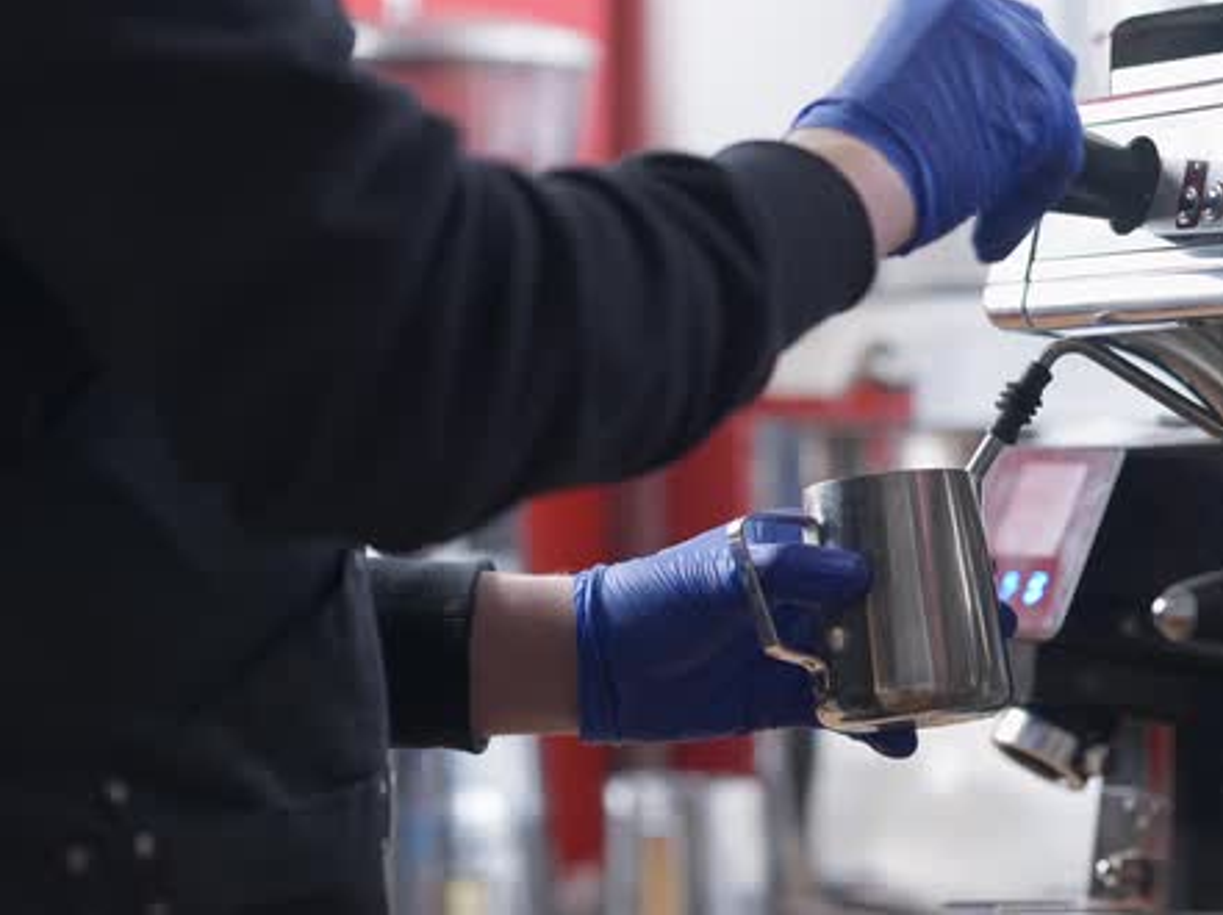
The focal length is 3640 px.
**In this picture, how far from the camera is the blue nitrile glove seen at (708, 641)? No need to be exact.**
1.7 metres

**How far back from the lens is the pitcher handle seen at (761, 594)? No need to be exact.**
1.5 metres

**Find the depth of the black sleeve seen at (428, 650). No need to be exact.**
1.7 metres

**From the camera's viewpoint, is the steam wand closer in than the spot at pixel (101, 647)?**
No

